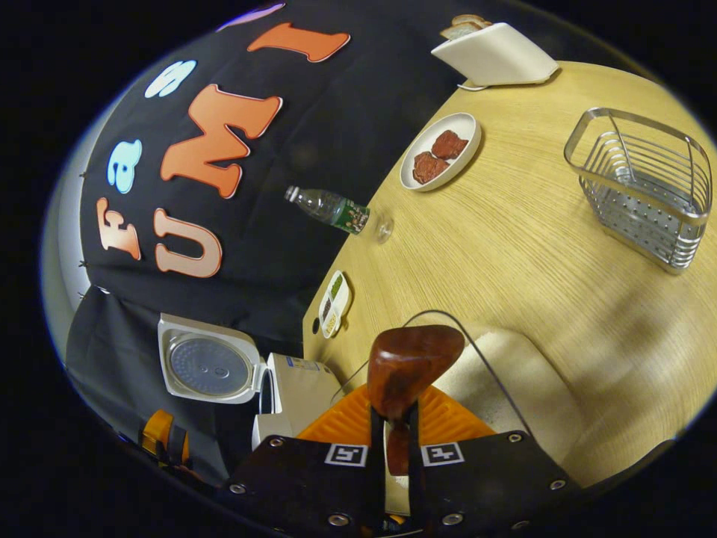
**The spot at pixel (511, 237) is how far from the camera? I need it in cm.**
21.7

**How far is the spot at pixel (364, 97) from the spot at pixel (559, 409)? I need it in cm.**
77.0

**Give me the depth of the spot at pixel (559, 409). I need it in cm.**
9.7

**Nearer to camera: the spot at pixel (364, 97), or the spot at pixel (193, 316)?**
spot at pixel (364, 97)

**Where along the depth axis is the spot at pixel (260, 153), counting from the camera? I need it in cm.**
56.8

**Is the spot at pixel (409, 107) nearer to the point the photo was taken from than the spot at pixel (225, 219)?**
yes

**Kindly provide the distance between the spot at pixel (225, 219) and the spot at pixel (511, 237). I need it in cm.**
77.1

